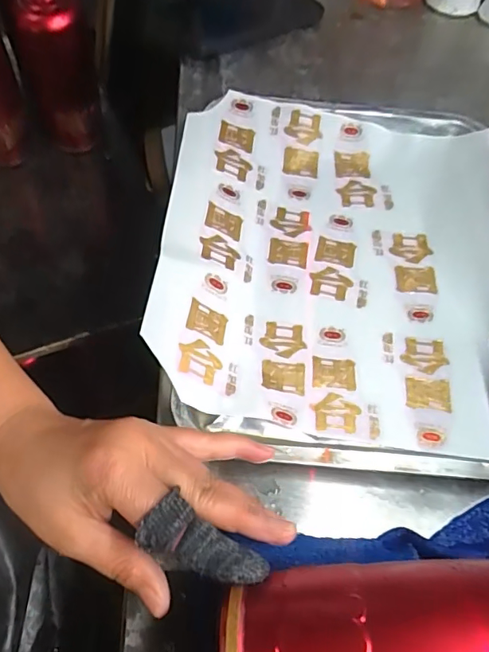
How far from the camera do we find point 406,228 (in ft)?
1.520

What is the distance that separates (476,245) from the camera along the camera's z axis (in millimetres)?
445

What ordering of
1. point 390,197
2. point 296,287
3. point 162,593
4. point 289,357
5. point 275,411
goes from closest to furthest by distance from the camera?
1. point 162,593
2. point 275,411
3. point 289,357
4. point 296,287
5. point 390,197

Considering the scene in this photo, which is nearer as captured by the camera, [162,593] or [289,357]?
[162,593]

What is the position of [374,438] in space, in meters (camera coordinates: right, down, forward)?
(0.087, 0.080, 0.338)

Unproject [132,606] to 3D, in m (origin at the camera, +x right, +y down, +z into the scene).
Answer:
(-0.060, 0.151, 0.237)

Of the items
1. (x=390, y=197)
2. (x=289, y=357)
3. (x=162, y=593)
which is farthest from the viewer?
(x=390, y=197)

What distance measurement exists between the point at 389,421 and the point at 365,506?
6.1 cm

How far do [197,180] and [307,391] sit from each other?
19.5 cm

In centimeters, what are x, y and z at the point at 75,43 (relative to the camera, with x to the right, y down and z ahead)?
(-26.0, -40.0, 84.7)

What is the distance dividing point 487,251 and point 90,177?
0.521 m

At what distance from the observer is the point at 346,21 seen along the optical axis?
0.636 meters

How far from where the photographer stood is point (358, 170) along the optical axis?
49.5 cm

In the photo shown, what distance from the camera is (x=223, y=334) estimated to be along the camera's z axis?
36.3cm

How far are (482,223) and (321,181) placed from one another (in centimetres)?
13.5

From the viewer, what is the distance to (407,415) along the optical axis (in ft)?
1.159

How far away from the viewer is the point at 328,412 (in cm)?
34.7

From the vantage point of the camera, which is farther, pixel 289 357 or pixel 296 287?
pixel 296 287

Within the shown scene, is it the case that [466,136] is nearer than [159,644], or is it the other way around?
[159,644]

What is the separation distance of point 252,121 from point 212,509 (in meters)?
0.375

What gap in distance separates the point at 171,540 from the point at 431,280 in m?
0.311

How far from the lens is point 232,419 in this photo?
1.060 feet

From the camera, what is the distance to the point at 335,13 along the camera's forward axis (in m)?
0.641
